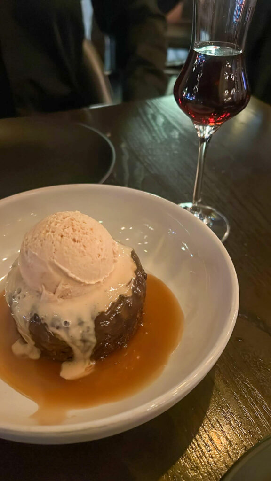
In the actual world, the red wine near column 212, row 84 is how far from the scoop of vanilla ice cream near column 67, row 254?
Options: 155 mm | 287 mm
155 mm
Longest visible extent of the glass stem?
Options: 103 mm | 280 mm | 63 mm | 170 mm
63 mm
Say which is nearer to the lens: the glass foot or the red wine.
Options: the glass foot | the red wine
the red wine
